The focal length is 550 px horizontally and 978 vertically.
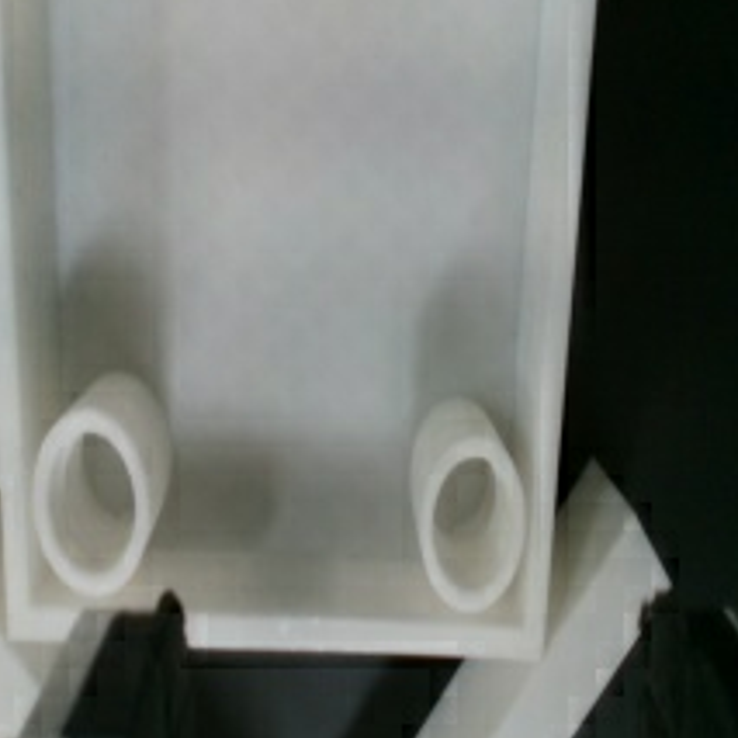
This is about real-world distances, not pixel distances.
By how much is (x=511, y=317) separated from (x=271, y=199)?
83 millimetres

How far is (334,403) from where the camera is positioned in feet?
0.612

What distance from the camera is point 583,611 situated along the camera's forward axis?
0.177 m

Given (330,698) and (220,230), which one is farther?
(330,698)

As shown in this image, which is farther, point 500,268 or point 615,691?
point 615,691

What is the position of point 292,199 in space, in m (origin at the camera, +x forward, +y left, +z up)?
(0.177, 0.025, 0.031)

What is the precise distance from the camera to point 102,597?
175 millimetres

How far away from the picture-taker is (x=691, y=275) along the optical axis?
0.191 m

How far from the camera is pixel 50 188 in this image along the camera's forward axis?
0.169m

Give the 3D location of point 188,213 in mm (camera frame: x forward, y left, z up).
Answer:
(175, 57, 28)

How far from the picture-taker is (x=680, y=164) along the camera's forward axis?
7.28 inches

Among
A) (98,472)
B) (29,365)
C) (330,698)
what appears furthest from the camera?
(330,698)

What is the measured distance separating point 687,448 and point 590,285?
0.172 feet

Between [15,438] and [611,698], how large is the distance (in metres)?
0.210

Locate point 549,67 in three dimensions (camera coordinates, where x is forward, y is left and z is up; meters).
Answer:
(0.167, -0.056, 0.052)

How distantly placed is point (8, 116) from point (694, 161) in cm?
21.0

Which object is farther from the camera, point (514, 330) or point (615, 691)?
point (615, 691)

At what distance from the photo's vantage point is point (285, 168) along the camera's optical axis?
17.5 cm

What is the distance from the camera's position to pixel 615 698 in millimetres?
211

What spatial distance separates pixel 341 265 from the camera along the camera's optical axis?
0.180 m

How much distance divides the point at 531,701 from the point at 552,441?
50 millimetres

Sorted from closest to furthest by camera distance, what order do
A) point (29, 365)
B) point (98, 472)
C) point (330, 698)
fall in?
point (29, 365) < point (98, 472) < point (330, 698)

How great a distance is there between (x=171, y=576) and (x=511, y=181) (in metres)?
0.135
